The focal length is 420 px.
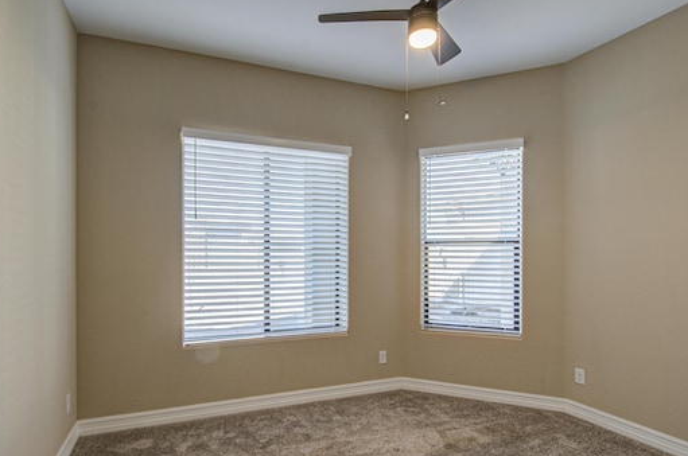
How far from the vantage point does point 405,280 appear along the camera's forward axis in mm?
4080

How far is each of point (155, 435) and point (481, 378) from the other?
2.70 metres

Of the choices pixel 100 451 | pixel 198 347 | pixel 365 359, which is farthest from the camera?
pixel 365 359

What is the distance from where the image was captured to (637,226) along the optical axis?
309cm

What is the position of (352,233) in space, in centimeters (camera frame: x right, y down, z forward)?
(7, 5, 388)

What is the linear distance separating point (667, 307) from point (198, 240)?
3.34 m

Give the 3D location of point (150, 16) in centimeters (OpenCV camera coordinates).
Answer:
(-129, -140, 278)

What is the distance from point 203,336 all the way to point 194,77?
2.05m

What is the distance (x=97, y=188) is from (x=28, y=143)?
1046 millimetres

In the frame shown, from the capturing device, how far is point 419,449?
279 centimetres

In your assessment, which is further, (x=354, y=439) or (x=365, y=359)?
(x=365, y=359)

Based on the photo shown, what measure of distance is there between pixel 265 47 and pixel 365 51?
30.5 inches

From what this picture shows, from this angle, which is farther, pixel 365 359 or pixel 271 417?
pixel 365 359

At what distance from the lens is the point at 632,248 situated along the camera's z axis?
123 inches

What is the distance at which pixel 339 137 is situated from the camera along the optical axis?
3.87 meters

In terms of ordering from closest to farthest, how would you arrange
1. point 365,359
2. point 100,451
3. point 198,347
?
point 100,451
point 198,347
point 365,359

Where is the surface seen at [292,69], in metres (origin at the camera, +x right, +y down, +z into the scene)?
(-0.45, -1.36, 3.64)

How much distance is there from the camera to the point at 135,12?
107 inches

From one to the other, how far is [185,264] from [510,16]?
2.90 metres

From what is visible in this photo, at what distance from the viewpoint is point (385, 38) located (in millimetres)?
3155

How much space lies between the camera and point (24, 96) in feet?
6.27

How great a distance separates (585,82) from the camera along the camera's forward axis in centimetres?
348
